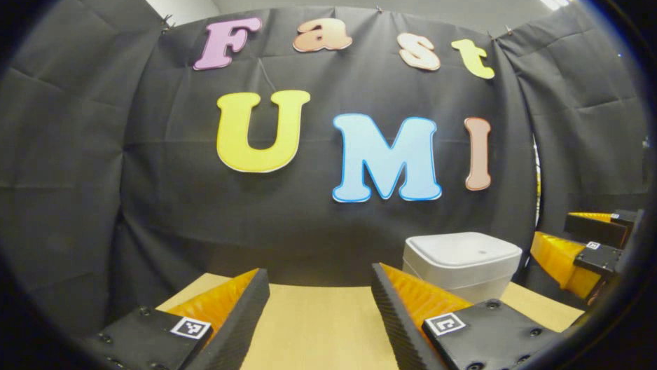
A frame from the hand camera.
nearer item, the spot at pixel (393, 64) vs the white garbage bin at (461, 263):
The white garbage bin at (461, 263)
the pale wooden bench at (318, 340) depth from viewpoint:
446mm
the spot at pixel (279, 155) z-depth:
764mm
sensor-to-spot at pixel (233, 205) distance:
743mm
